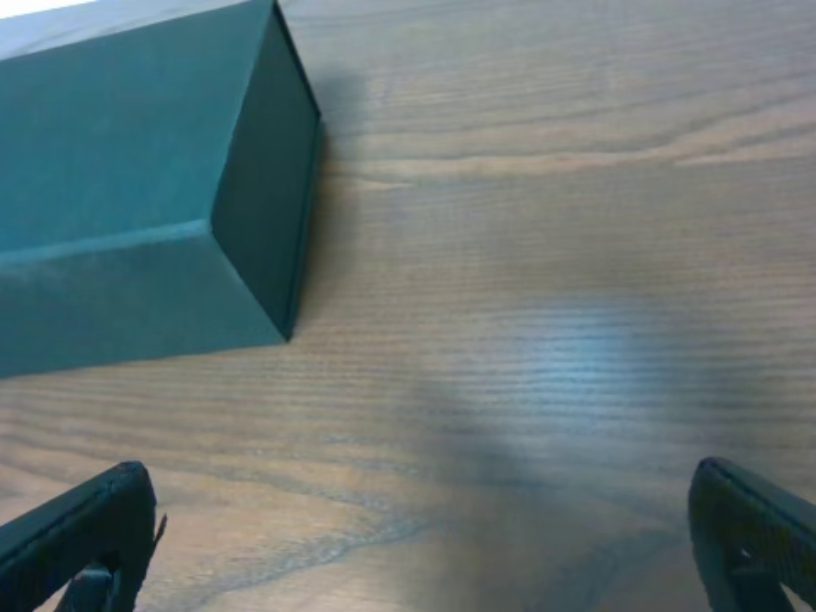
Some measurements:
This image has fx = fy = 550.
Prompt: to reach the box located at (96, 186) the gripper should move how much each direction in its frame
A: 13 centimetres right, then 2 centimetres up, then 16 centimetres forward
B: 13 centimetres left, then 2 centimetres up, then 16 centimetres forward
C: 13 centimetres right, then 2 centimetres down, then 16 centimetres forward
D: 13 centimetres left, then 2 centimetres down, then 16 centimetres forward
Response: B

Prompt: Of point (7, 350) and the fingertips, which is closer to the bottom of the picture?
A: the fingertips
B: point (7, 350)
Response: A

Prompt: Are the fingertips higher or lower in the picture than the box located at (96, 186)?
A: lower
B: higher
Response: A

